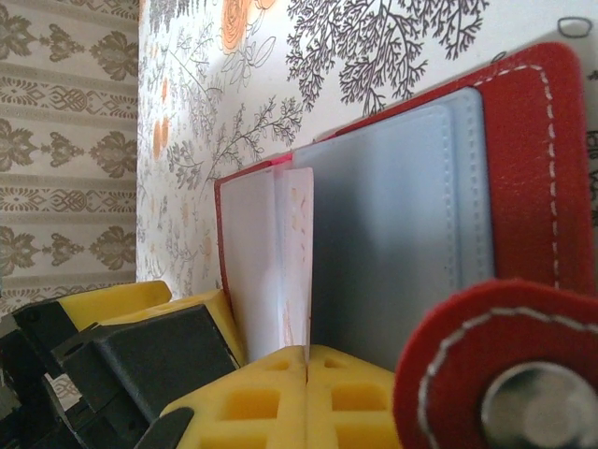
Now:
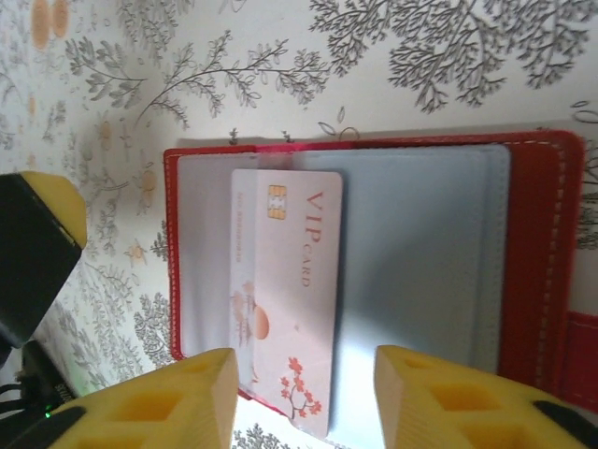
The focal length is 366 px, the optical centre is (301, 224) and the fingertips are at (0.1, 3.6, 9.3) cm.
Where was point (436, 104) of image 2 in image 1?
[378, 107]
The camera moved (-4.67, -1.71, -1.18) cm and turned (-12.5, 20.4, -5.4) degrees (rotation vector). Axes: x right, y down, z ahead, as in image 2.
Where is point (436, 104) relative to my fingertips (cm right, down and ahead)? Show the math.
Same point in image 1: (378, 107)
Lens distortion: small
Corrected for the turn = (378, 107) rotated by (12.5, -20.4, 5.4) degrees = (263, 16)
Parallax in x = 263 - 436 = -173 px
Pixels from centre = 263 - 301 = -38 px
Depth = (focal length · move right - pixels from centre · move ahead) / parallax = (366 · (-4.67) - (-38) · (-1.18)) / (-173) = (-1709.22 - 44.84) / (-173) = -1754.06 / (-173) = 10.1 cm
Right of the camera = (x - centre x) · depth / focal length = (436 - 301) · 10.1 / 366 = 3.7 cm
Down from the camera = (y - centre y) · depth / focal length = (104 - 224) · 10.1 / 366 = -3.3 cm
Offset = (right, down, depth) - fingertips = (3.7, -3.3, 10.1) - (0.1, 3.6, 9.3) = (3.6, -6.9, 0.8) cm
Between the fingers? no
